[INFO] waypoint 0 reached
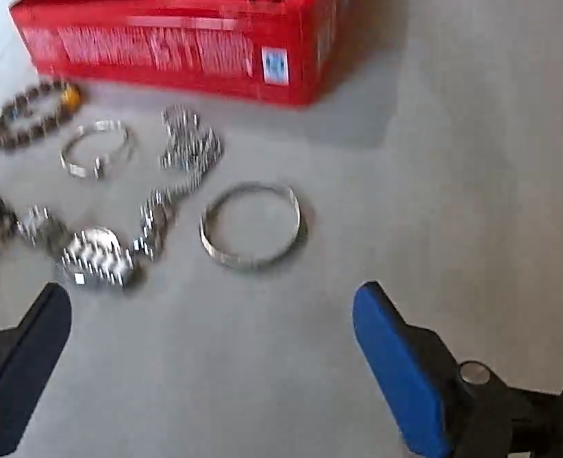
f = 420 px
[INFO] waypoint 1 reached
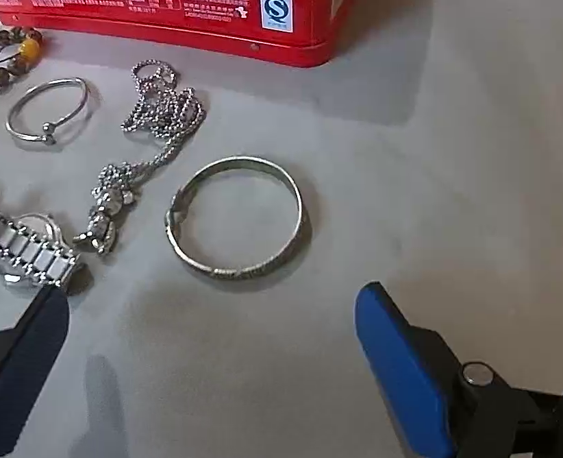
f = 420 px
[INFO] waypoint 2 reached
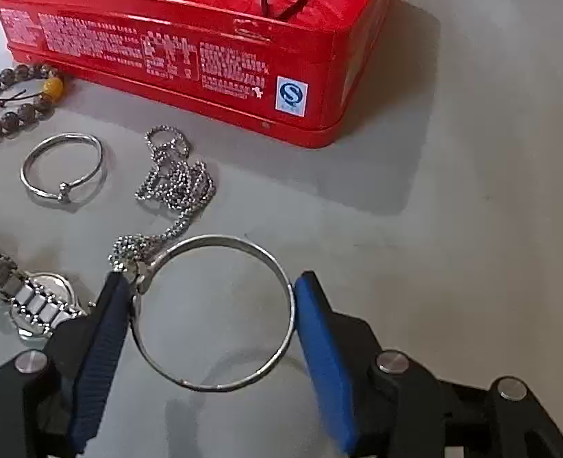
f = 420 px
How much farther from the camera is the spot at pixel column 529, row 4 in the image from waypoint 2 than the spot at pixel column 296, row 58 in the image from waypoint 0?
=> 16.5 centimetres
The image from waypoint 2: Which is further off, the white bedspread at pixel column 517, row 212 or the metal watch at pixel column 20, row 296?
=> the white bedspread
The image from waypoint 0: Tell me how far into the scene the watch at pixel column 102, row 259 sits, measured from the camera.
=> 18.7 centimetres
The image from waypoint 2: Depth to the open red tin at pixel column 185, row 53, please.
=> 19.1 centimetres
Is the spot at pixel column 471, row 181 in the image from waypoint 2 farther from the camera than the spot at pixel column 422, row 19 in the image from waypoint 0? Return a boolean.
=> false
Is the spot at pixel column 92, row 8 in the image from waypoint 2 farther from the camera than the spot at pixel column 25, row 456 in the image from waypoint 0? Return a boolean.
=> true
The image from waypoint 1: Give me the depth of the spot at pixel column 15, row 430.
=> 6.9 centimetres
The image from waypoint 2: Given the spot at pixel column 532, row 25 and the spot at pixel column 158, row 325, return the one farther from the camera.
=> the spot at pixel column 532, row 25
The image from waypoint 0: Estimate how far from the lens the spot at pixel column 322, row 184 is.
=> 21.5 centimetres
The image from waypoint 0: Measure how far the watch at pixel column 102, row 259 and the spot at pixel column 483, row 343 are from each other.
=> 17.8 centimetres
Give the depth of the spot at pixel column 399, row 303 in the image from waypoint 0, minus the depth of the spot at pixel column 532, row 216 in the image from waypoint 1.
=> 2.6 centimetres
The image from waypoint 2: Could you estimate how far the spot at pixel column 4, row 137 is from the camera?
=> 20.0 centimetres
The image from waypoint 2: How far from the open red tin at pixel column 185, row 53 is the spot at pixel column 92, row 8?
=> 6.0 centimetres
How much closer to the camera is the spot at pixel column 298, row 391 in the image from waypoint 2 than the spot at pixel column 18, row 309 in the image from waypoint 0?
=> 3.1 centimetres
